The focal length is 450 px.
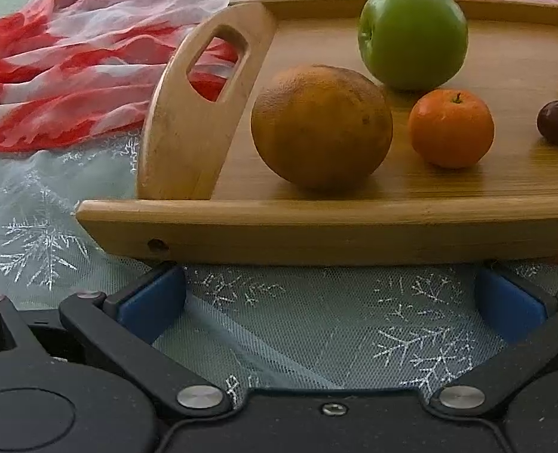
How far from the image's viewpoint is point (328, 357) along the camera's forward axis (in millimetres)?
126

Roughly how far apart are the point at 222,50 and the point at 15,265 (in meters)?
0.198

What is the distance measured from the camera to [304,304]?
141 mm

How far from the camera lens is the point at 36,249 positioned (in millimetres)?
171

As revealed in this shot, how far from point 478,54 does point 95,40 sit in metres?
0.295

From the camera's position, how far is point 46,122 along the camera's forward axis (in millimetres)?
239

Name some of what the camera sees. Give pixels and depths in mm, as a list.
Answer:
- wooden tray (454,228): 129 mm

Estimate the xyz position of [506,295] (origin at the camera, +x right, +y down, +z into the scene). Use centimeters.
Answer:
(6.2, 2.1, 11.1)

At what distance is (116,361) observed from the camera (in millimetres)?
75

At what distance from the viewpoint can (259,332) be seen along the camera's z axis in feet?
0.444

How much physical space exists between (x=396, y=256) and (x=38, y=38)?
418mm

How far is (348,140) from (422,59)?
0.085 m

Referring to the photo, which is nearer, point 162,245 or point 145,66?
point 162,245

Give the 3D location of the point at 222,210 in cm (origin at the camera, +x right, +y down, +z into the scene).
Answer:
(-1.8, -0.5, 14.0)

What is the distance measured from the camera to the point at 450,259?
0.461 ft

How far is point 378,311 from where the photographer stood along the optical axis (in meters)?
0.136

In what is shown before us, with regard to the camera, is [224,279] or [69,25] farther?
[69,25]

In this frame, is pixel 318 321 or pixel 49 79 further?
pixel 49 79
